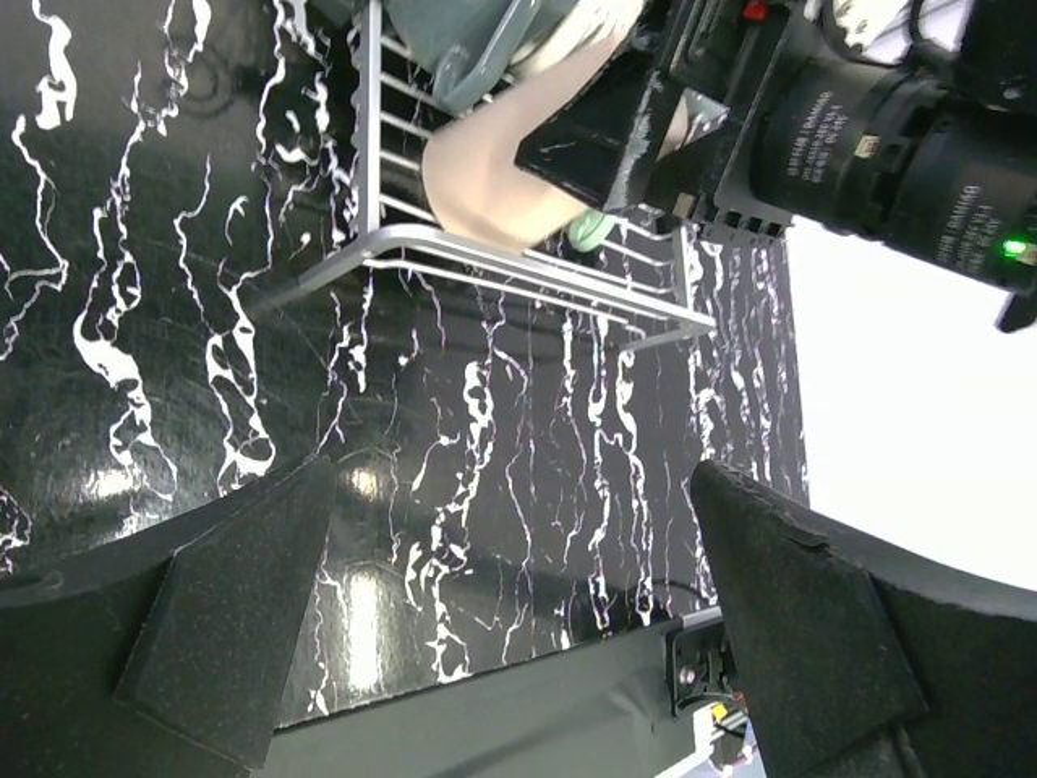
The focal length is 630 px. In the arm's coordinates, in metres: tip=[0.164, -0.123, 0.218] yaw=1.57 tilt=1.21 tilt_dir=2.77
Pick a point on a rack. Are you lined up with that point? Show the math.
Rack: pixel (580, 290)
Going straight down, the gripper lands at: (201, 492)
Offset right in the picture: about 0.179 m
Offset up in the picture: about 0.126 m
Picture right, in the arm's axes = (cos(yaw), sin(yaw)) = (cos(1.57), sin(1.57)) = (0.001, 1.000)
Picture up, in the arm's axes = (-sin(yaw), cos(yaw)) = (-1.000, 0.001)
Move = offset right * picture right + offset up * picture up = 0.179 * (0.001, 1.000) + 0.126 * (-1.000, 0.001) = (-0.126, 0.179) m
New position = tip + move = (0.164, -0.123) + (-0.126, 0.179) = (0.038, 0.056) m
Length of the move = sqrt((-0.126)^2 + 0.179^2) = 0.219 m
Lined up (within 0.02 m)? 0.219 >= 0.02, so no
